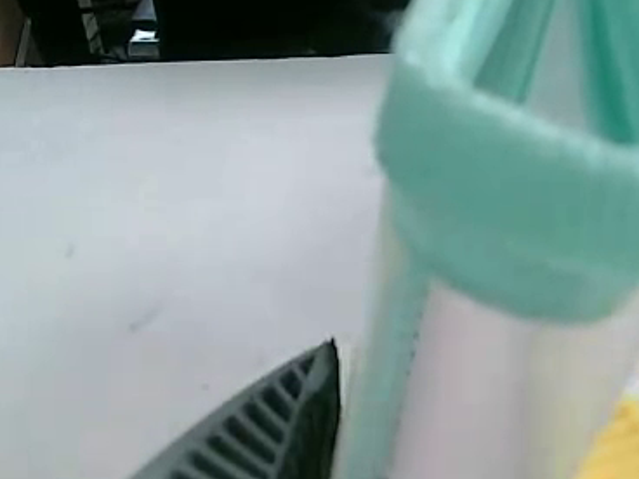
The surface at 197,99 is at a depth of 44.7 cm.
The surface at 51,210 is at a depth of 37.9 cm.
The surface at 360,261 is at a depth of 35.4 cm.
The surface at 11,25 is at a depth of 127.9 cm.
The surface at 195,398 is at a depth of 30.0 cm.
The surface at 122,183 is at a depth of 39.4 cm.
